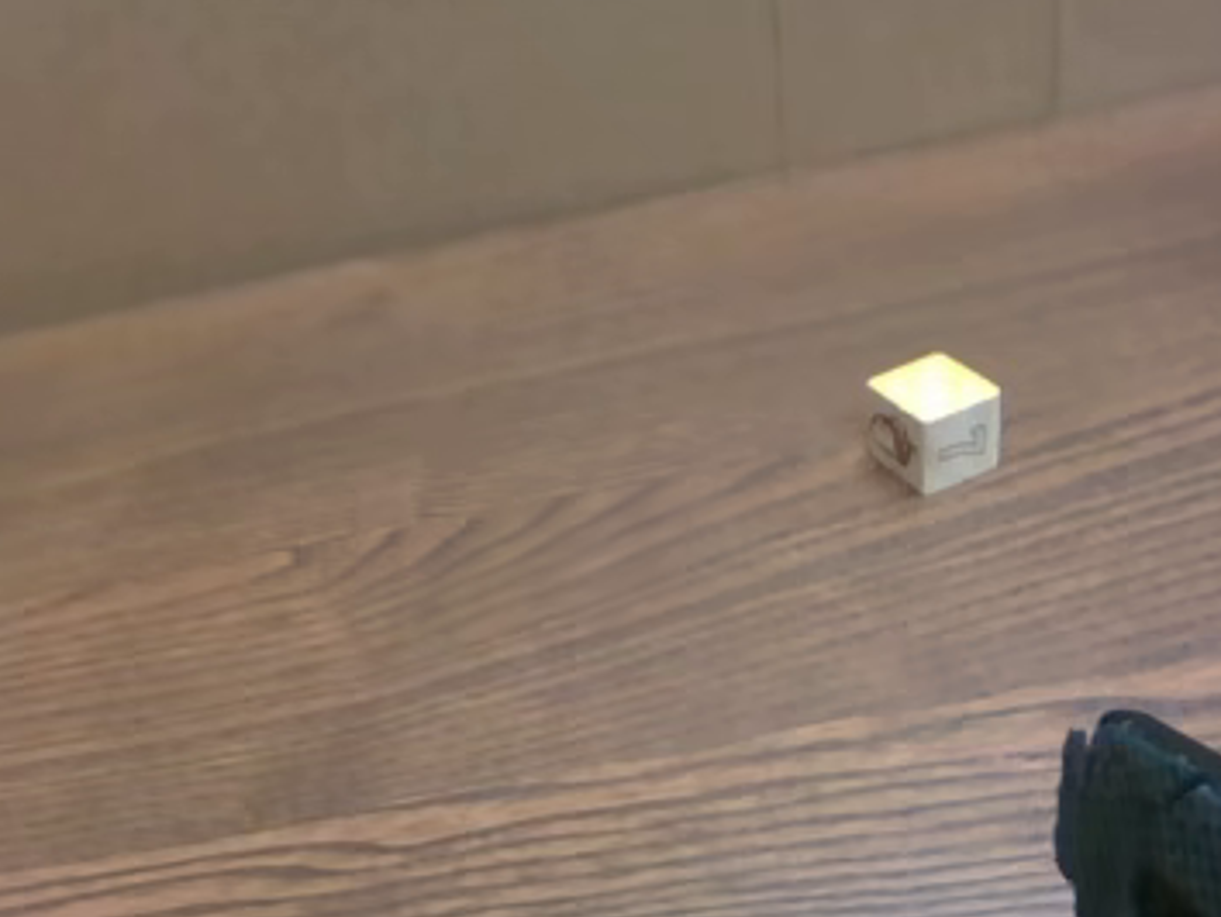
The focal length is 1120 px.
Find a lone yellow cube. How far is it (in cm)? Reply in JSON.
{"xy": [932, 425], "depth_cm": 35.0}
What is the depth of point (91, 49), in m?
0.587
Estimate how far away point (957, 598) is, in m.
0.323
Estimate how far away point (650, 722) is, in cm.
30.7
